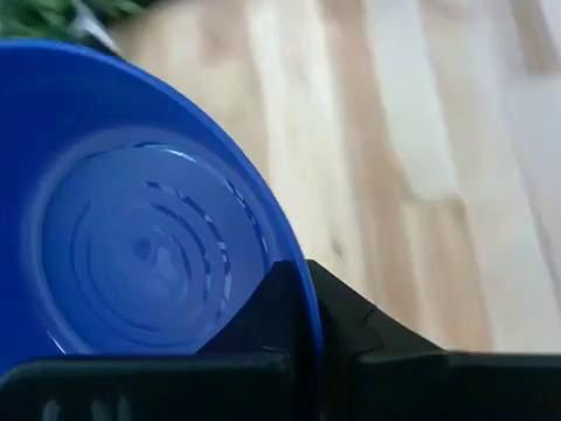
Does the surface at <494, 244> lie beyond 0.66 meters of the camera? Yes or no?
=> no
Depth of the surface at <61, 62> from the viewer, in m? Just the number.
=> 0.094
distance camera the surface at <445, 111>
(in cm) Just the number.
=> 32.5
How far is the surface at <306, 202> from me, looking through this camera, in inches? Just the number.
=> 13.7
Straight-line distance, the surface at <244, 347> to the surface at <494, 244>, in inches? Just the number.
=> 11.3
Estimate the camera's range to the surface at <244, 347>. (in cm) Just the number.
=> 5.9
